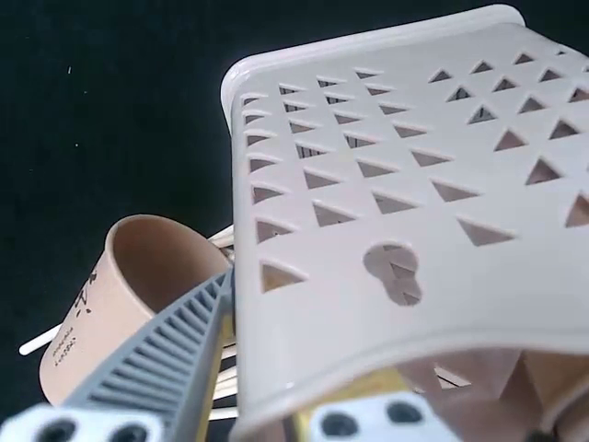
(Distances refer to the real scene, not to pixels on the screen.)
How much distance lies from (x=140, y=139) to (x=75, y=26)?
6.0 centimetres

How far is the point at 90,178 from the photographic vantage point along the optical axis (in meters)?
0.22

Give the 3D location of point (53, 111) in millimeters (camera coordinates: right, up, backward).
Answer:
(-116, 52, -213)

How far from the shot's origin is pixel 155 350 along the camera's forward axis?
9.5 cm

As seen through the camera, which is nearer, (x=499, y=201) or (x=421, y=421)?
(x=421, y=421)

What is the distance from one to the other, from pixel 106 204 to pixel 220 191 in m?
0.06

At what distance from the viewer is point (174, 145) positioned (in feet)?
0.72

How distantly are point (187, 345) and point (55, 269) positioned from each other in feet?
0.56

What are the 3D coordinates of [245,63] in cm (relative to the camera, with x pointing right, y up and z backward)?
(-1.9, 7.5, -20.8)

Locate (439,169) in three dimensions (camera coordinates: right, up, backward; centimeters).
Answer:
(4.6, 1.3, -12.4)

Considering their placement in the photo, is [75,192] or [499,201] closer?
[499,201]

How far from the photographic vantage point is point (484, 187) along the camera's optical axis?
0.11 metres

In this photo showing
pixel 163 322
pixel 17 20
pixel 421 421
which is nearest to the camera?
pixel 421 421

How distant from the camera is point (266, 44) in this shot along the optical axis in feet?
0.69

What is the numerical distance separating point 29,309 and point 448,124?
0.776ft

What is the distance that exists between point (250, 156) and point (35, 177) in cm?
13.7

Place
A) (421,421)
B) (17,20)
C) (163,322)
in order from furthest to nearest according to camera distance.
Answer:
(17,20), (163,322), (421,421)

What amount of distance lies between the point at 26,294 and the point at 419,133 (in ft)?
0.73

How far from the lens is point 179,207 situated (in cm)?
22.6

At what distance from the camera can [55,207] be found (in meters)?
0.23

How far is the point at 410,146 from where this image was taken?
136 millimetres

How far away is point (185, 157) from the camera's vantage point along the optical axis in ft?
0.72
